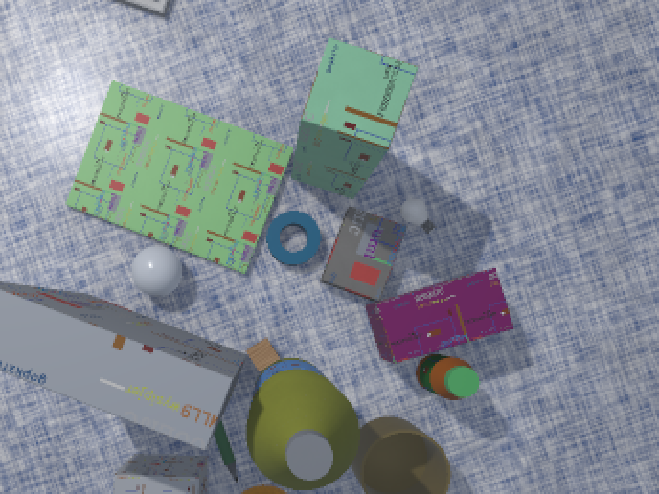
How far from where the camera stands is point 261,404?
0.444 metres

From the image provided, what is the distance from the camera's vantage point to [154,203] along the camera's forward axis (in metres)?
0.681

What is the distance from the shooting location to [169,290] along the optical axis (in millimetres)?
645

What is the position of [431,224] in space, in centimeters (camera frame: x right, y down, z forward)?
(10.8, -2.1, 70.2)

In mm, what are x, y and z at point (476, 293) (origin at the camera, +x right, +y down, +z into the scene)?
(143, 51, 638)

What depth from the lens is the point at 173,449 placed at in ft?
2.165

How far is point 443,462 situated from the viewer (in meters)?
0.620

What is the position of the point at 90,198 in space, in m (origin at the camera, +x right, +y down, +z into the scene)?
(-0.277, -0.056, 0.674)

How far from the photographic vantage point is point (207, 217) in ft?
2.249

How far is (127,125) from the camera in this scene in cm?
68.9

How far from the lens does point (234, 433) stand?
670mm

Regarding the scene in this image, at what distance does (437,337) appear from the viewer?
0.628 meters
